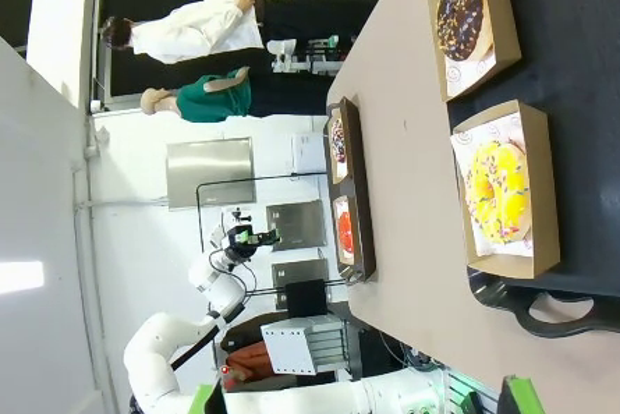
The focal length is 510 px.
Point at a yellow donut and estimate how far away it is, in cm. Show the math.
Pixel: (498, 194)
Endpoints: (493, 142), (502, 242)
Apparent size = √((502 − 493)² + (242 − 142)²) = 100 px
Real size ≈ 8.9 cm
Distance from the camera = focal length × real size / apparent size = 510 × 8.9 / 100 = 45.4 cm
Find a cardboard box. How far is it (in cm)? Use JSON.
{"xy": [535, 124], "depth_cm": 38.6}
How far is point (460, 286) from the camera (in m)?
0.621
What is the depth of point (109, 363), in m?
4.058
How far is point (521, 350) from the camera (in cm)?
48.6
